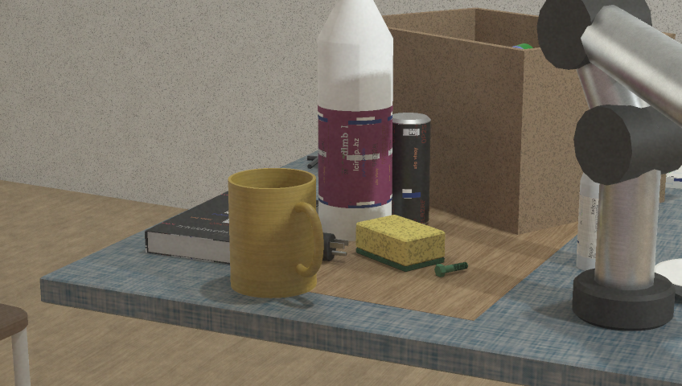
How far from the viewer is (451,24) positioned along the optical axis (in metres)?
1.837

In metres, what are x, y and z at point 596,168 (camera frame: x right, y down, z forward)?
(0.239, -0.023, 1.164)

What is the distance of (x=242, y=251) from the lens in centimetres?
126.5

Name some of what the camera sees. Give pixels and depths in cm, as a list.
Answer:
- sponge (400, 243): 134.4 cm
- bolt (449, 268): 133.4 cm

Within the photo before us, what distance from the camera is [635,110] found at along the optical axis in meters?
1.146

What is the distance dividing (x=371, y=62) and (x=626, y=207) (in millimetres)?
374

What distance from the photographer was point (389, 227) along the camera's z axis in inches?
54.58

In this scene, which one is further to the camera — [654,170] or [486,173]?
[486,173]

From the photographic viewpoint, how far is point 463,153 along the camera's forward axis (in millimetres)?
1543

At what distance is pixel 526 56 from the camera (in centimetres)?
143.1

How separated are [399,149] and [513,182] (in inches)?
5.56

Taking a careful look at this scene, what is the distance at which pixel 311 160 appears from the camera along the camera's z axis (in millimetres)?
1863

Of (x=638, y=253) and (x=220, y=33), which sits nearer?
(x=638, y=253)

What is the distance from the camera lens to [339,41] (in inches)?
55.28

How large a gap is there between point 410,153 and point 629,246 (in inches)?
14.84

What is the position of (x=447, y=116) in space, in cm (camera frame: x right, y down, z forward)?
(13.3, -9.6, 155.8)

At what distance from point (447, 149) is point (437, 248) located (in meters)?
0.232
